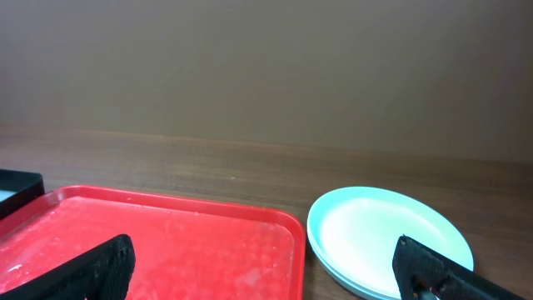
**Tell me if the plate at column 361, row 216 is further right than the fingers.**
Yep.

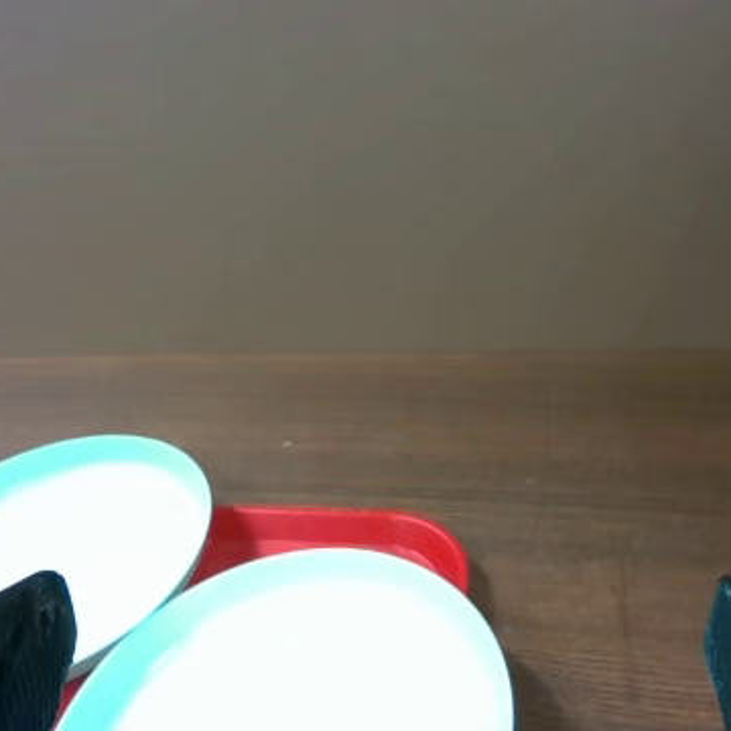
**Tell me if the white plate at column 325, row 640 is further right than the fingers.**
Nope.

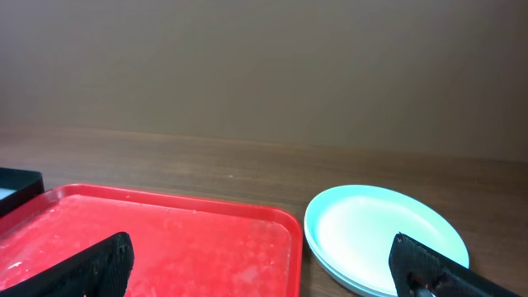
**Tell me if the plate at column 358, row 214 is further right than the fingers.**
Yep.

